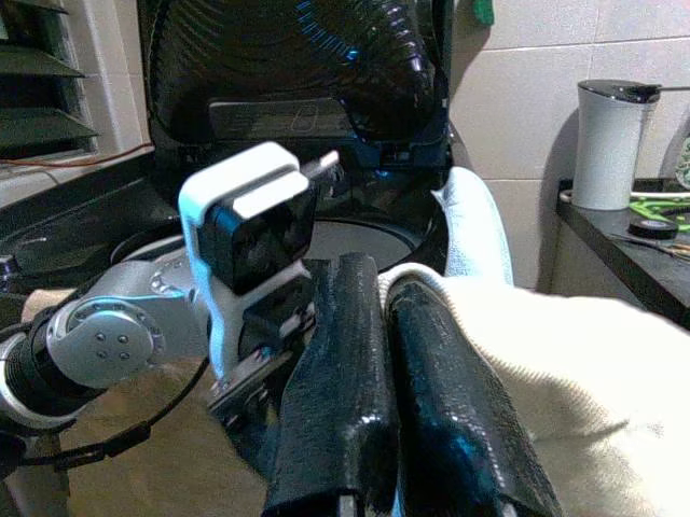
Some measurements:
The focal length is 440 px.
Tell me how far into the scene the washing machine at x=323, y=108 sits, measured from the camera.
67.0 cm or so.
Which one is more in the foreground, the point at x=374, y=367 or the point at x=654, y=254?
The point at x=374, y=367 is closer to the camera.
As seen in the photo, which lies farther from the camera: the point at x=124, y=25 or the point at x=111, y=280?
The farther one is the point at x=124, y=25.
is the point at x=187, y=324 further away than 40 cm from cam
no
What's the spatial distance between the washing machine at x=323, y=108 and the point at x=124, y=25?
Roughly 66.8 cm in a straight line.
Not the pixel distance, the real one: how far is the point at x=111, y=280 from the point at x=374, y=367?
Somewhere around 23.8 cm.
